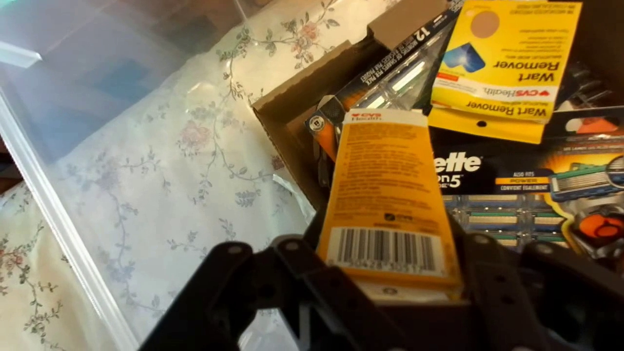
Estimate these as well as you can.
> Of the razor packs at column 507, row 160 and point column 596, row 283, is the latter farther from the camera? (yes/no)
no
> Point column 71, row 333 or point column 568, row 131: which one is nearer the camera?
point column 568, row 131
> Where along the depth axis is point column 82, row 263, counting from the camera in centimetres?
42.4
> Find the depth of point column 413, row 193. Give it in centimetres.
14.2
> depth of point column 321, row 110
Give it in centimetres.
32.2
